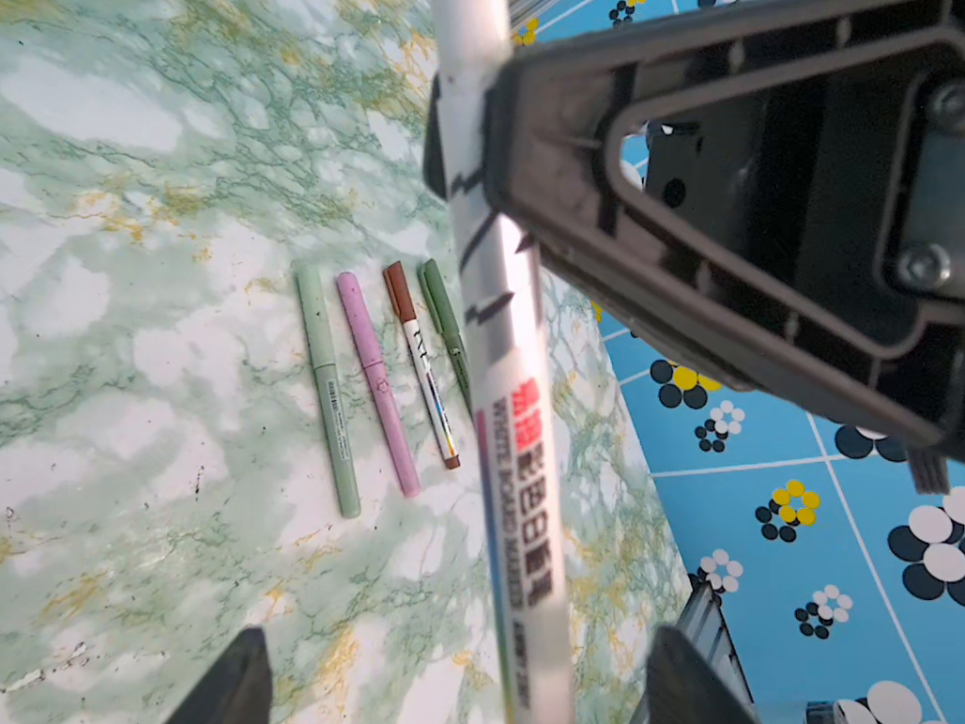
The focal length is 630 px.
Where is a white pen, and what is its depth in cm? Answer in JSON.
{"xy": [501, 273], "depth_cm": 7.3}
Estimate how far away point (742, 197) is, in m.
0.11
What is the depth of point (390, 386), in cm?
41.4
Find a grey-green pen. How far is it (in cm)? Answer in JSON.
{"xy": [307, 277], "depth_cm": 37.4}
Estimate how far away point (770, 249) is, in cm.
10.8
